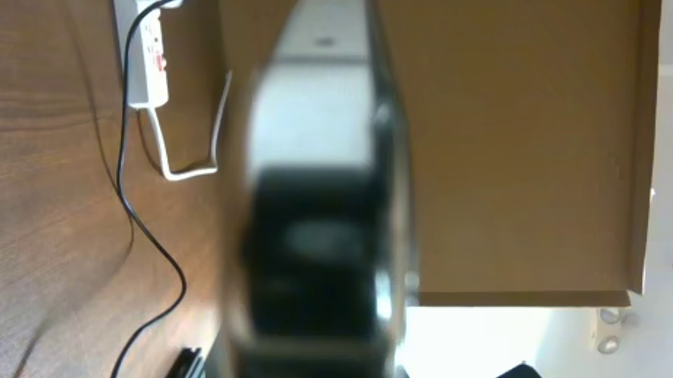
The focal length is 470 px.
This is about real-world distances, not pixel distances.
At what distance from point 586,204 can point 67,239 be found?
847 mm

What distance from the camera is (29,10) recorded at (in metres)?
0.348

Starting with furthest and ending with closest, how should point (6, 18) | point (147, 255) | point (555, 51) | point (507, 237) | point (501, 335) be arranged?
1. point (501, 335)
2. point (507, 237)
3. point (555, 51)
4. point (147, 255)
5. point (6, 18)

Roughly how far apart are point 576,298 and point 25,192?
36.51 inches

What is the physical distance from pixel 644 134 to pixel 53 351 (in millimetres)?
939

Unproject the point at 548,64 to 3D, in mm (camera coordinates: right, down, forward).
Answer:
(382, -224, 835)

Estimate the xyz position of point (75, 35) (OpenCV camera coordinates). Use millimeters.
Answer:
(-223, -131, 402)

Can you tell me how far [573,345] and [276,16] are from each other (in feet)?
7.527

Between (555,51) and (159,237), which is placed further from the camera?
(555,51)

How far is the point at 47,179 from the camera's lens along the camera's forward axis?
0.363 metres

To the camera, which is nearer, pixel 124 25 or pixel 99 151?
pixel 99 151

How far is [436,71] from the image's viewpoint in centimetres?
85.7

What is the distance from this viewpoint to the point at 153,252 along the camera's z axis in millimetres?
549

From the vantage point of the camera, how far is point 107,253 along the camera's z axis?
0.447 m

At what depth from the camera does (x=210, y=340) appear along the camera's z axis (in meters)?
0.748

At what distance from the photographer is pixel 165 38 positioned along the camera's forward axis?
598mm

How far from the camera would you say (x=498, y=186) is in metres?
0.889

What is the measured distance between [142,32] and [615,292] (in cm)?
93.1

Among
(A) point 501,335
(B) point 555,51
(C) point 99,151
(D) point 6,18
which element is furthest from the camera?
(A) point 501,335

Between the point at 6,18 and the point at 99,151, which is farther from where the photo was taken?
the point at 99,151

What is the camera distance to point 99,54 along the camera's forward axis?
1.455 ft

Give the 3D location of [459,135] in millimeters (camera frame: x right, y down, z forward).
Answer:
(230, -99, 876)

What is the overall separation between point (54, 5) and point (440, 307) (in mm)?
823
